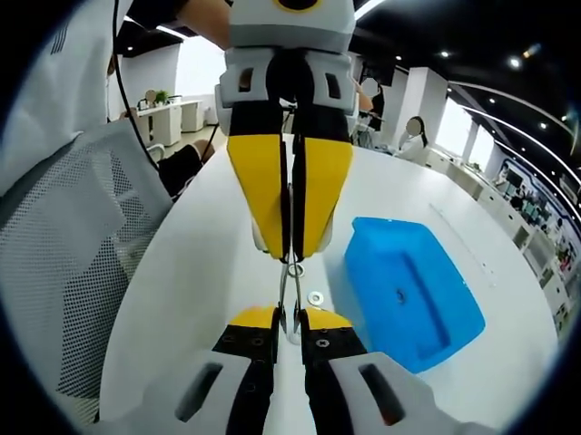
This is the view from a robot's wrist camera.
Input: In three-dimensional space, how far apart are point (263, 232) and point (217, 224)?
Output: 192 mm
Input: how far is point (212, 202) from point (147, 304) in real life
Output: 180 mm
Input: Give the depth of point (366, 158) relative to the camera.
Output: 638 mm
Input: In this photo, does point (426, 125) lie less than 6000 mm from the point the shot was taken from?
Output: Yes
Input: Camera distance of point (147, 304)?
Output: 130 mm
Input: Compute the norm of the vector from point (403, 153) to point (366, 158).
Output: 1590 mm
Input: Where along the depth axis is point (212, 202), counting from the camera?
Output: 275 mm
Input: Find the depth of point (217, 224).
Output: 237 mm
